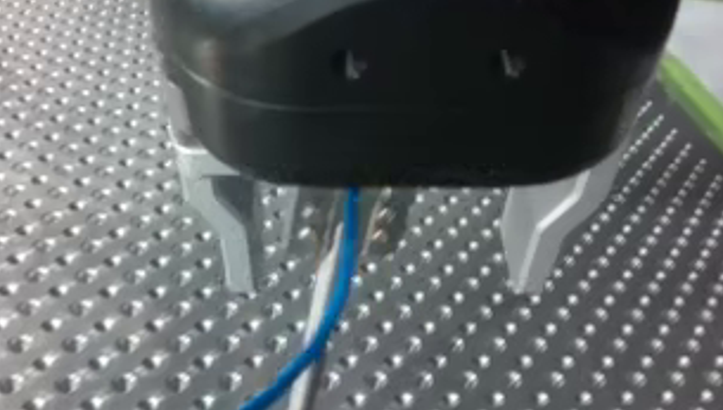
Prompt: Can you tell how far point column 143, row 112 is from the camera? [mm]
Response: ~428mm.

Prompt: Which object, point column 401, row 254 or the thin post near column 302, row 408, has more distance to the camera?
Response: Point column 401, row 254.

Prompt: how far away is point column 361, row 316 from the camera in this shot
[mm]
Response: ~327mm.

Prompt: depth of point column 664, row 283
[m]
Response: ~0.386m.

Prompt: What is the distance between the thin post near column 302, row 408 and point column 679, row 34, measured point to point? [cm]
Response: ~64.9cm.

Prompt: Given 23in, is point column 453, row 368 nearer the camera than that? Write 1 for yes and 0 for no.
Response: 1

